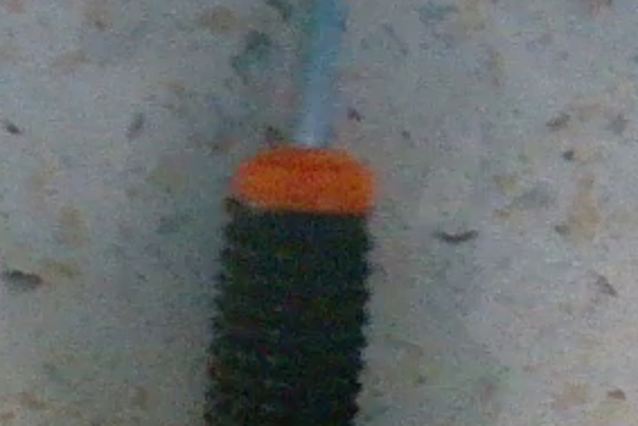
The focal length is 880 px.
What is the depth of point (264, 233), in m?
0.068
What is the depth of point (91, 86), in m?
0.073
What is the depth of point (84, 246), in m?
0.078
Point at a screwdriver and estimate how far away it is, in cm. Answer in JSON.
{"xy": [285, 422], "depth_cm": 7.0}
